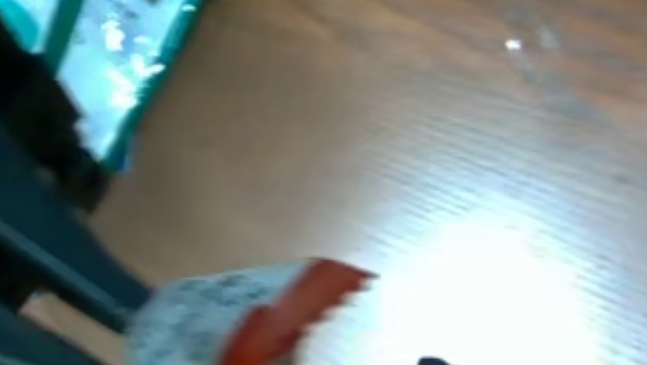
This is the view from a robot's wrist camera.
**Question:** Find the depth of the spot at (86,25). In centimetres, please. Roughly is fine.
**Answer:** 36 cm

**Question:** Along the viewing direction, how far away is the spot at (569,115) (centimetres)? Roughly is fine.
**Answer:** 29 cm

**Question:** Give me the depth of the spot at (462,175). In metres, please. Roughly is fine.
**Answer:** 0.32 m

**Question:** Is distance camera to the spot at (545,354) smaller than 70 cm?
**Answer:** Yes

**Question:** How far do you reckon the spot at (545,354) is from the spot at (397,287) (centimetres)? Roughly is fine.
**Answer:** 7 cm

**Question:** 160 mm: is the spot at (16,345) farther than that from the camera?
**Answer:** No

